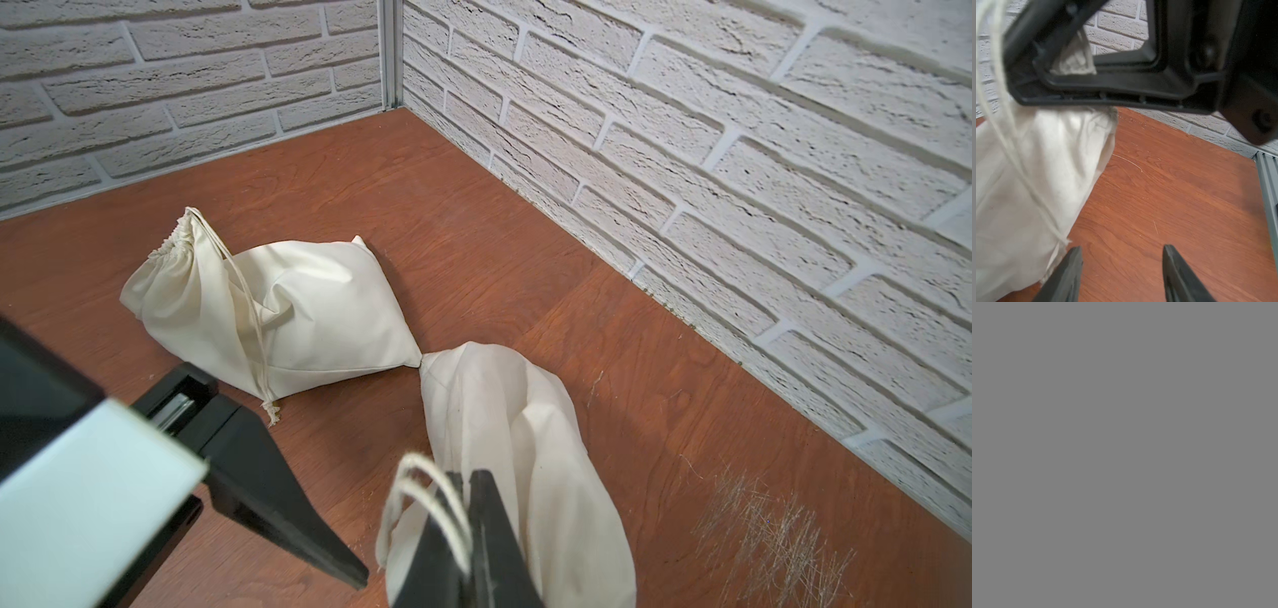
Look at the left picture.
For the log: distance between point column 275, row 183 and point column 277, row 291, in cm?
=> 27.8 cm
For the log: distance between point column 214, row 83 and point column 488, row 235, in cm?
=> 48.6 cm
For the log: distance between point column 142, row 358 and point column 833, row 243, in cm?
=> 71.5 cm
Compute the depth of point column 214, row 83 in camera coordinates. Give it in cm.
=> 53.7 cm
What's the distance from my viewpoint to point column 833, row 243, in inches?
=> 13.8 in
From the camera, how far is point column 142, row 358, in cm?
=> 34.5 cm
